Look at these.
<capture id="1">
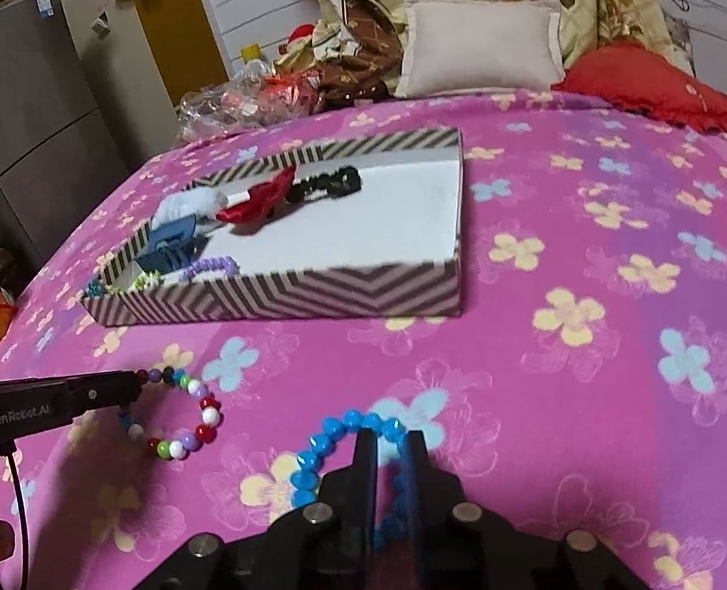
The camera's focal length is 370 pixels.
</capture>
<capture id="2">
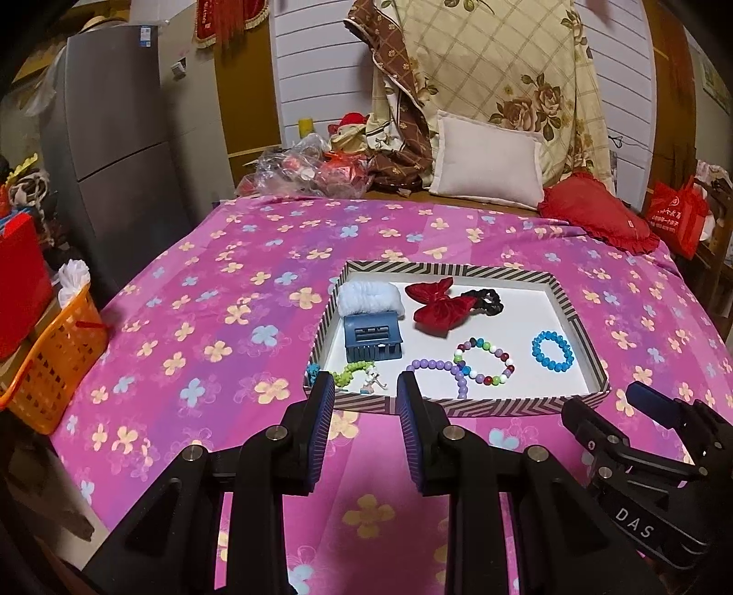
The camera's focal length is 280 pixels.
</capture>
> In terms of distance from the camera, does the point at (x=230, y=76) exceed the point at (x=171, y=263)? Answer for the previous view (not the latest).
Yes.
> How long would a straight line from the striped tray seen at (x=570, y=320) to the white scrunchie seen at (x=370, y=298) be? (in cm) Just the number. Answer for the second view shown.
28.0
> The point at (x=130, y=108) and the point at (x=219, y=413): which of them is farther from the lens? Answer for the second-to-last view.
point at (x=130, y=108)
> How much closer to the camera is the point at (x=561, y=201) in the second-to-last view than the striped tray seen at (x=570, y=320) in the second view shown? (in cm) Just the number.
5.4
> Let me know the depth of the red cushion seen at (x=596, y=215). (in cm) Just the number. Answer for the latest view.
58.1
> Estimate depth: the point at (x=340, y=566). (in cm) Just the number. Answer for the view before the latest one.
6.0
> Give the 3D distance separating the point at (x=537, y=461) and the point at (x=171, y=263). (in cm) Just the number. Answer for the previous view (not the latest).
33.3
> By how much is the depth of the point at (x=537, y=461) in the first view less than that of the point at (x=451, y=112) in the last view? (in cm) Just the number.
73.9
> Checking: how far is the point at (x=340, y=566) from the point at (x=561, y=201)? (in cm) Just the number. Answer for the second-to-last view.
29.1
